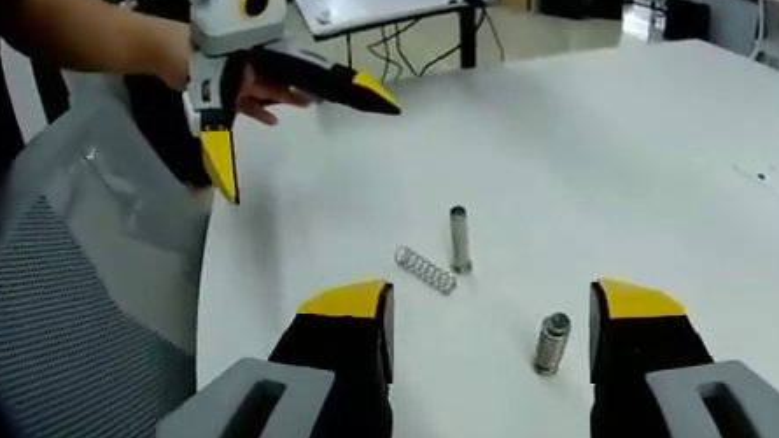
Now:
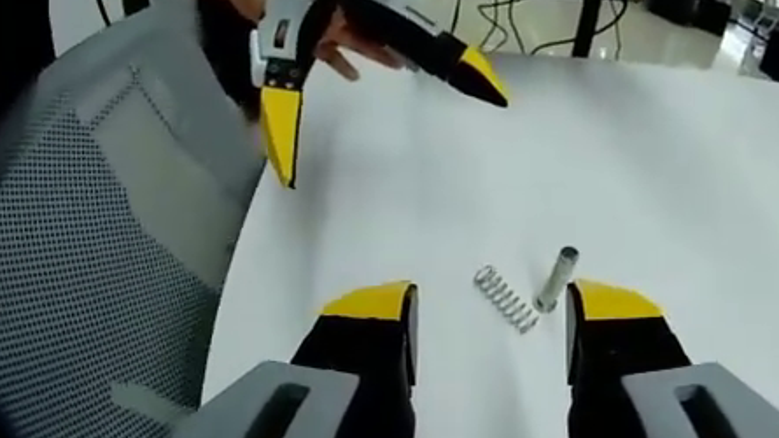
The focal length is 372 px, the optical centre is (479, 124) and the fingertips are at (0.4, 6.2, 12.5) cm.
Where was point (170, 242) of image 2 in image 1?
[142, 311]
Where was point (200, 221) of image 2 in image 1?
[164, 290]
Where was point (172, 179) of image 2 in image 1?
[138, 245]
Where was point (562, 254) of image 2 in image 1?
[453, 214]
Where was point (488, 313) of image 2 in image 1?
[416, 286]
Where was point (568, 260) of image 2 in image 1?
[459, 218]
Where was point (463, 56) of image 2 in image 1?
[354, 80]
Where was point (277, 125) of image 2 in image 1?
[217, 157]
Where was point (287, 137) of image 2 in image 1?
[228, 167]
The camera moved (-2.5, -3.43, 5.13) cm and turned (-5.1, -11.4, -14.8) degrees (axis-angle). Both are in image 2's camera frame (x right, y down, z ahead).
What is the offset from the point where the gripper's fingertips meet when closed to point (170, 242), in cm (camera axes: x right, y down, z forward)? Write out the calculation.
Same point in image 1: (142, 311)
Lens distortion: too large to triangulate
Depth ≈ 18.0 cm
Right of the camera ≈ -21.3 cm
Down from the camera ≈ 8.2 cm
Offset = (right, down, depth) − fingertips = (-21.3, 8.2, 18.0) − (0.4, 6.2, 12.5) = (-21.7, 2.0, 5.5) cm
Would closing now pinch that exact spot? no
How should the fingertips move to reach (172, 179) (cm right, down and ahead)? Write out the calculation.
Same point in image 1: (138, 245)
Lens distortion: too large to triangulate
Depth ≈ 19.8 cm
Right of the camera ≈ -22.2 cm
Down from the camera ≈ 4.0 cm
Offset = (right, down, depth) − fingertips = (-22.2, 4.0, 19.8) − (0.4, 6.2, 12.5) = (-22.6, -2.2, 7.3) cm
Would closing now pinch that exact spot? no
